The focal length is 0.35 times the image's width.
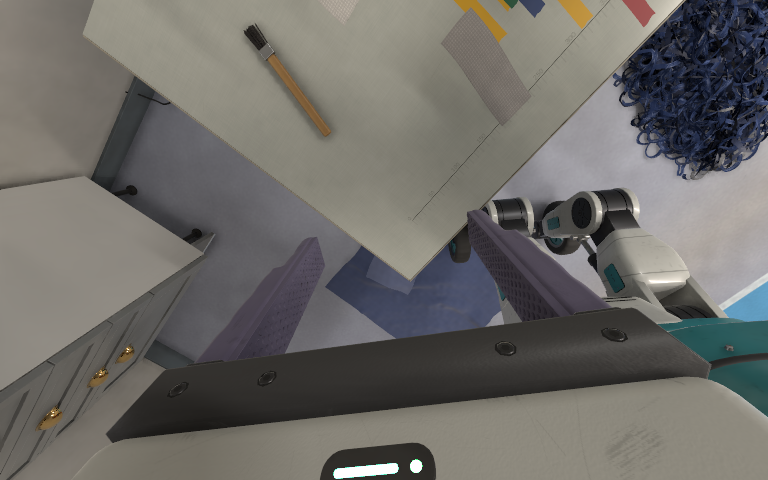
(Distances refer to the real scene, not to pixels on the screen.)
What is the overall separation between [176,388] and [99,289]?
103.9 centimetres

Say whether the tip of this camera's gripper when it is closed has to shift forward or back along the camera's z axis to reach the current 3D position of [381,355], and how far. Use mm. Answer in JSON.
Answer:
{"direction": "back", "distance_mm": 135}

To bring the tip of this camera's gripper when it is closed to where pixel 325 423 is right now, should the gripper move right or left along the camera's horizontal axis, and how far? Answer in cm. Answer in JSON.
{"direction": "left", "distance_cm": 1.8}

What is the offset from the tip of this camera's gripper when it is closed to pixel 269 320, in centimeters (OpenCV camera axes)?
(-5.5, 3.4, -8.5)

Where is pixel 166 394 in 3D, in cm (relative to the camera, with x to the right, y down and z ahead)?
(-5.5, 3.9, 7.4)

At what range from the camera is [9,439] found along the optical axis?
0.686 metres

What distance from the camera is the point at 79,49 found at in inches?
30.74

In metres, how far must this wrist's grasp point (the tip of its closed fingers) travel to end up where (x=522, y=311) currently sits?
0.106

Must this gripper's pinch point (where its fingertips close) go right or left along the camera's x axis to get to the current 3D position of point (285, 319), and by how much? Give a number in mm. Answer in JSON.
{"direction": "left", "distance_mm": 54}

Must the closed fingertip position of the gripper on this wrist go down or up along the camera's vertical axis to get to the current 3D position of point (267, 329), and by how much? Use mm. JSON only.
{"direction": "down", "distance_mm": 37}

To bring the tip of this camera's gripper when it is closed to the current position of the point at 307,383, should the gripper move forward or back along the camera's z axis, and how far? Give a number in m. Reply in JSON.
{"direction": "back", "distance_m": 0.139}

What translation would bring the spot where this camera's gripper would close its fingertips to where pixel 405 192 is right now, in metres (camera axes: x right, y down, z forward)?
(0.025, -0.070, 0.223)

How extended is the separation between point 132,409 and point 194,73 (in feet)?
1.464

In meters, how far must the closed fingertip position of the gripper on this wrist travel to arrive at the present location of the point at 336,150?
0.251

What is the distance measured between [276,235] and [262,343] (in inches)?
48.90

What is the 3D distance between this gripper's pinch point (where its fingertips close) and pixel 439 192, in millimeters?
244

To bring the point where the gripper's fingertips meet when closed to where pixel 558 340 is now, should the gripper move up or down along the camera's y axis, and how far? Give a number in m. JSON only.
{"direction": "down", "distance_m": 0.023}

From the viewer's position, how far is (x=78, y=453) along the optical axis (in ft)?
3.495

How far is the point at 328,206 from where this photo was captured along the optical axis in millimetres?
442

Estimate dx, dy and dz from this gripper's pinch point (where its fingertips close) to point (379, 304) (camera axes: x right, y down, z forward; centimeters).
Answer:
(-2.8, 31.0, 118.7)
